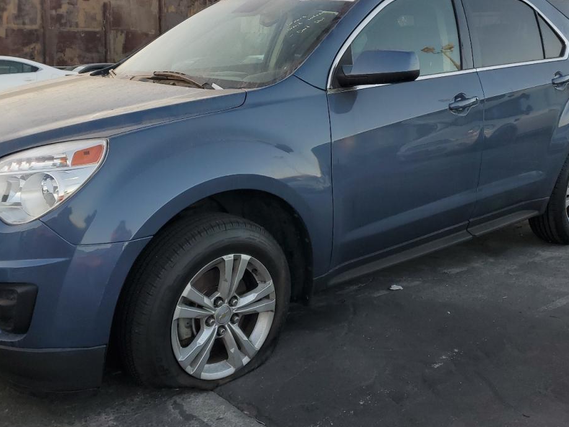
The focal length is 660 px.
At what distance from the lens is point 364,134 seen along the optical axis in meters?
3.13

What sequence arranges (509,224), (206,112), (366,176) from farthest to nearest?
(509,224), (366,176), (206,112)

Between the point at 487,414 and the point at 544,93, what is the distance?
2.30 metres

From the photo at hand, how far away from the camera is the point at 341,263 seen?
3.26 meters

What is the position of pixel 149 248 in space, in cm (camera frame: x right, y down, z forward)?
(-52, 14, 253)

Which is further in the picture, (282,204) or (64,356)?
(282,204)

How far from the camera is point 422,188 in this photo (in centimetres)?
347

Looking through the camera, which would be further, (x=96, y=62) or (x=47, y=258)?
(x=96, y=62)

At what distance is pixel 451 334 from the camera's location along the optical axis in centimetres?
346

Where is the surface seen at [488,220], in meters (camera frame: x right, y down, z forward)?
(1.23, 0.04, 4.10)

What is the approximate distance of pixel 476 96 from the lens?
371cm

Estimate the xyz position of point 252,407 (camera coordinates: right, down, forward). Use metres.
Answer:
(-0.13, 0.78, 2.70)

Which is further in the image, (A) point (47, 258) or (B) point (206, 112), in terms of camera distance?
(B) point (206, 112)

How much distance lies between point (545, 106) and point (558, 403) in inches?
81.6

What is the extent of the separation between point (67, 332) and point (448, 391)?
1597mm

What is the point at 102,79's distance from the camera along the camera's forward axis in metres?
3.46

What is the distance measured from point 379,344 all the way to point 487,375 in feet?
1.69

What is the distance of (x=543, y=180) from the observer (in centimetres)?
441

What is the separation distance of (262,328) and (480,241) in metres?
2.69

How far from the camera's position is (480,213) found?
398 centimetres

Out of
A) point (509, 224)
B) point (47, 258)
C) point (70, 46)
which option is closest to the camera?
point (47, 258)

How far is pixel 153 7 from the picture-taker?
23.1m

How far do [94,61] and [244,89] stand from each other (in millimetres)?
20274
